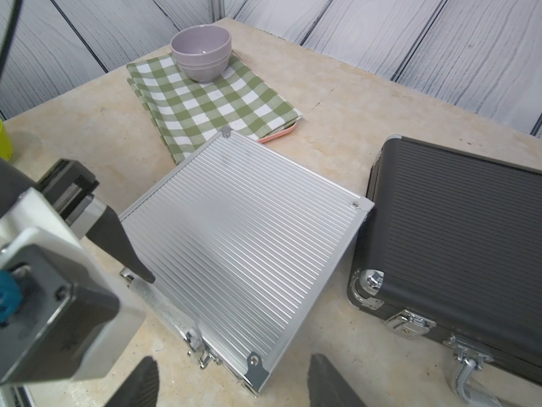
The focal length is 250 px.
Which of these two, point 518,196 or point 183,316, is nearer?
point 183,316

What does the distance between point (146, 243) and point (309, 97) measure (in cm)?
38.2

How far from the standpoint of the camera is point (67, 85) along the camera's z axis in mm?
502

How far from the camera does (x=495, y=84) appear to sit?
0.47 meters

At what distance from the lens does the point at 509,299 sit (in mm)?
224

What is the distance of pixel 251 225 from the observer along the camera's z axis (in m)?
0.25

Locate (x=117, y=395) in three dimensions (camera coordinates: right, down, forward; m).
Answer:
(-0.044, 0.051, 0.065)

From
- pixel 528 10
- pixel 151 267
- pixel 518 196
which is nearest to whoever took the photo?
pixel 151 267

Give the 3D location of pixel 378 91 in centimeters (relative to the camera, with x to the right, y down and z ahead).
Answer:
(19.0, -18.7, 50.3)

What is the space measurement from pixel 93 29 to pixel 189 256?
56.9 cm

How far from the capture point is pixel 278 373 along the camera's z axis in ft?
0.76

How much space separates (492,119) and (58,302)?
625 millimetres

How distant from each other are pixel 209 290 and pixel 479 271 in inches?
8.91

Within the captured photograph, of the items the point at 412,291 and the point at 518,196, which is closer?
the point at 412,291

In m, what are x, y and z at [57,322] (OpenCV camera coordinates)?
(-0.065, 0.034, 0.067)

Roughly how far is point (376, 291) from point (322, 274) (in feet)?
0.16

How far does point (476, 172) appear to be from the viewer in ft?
1.00

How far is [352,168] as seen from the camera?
0.39 metres

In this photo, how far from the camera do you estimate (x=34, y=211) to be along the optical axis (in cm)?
10.6

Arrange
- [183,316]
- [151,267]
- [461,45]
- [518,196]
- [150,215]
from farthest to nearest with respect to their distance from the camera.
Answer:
[461,45], [518,196], [150,215], [151,267], [183,316]

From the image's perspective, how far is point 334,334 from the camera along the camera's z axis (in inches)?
10.10

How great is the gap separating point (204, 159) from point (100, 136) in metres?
0.24

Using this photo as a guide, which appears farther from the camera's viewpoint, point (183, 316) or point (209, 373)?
point (209, 373)
